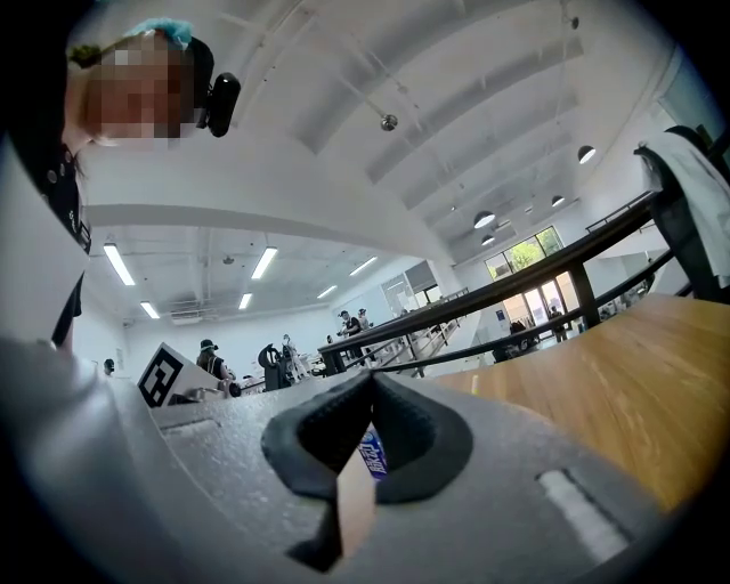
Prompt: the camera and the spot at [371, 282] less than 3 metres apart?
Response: no

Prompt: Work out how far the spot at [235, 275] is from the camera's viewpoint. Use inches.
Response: 165.9

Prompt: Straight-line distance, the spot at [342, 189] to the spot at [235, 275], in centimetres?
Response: 398.1

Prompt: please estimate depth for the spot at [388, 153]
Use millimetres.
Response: 2860

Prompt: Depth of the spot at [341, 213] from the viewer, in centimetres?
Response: 217.5

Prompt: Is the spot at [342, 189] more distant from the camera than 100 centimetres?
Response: yes

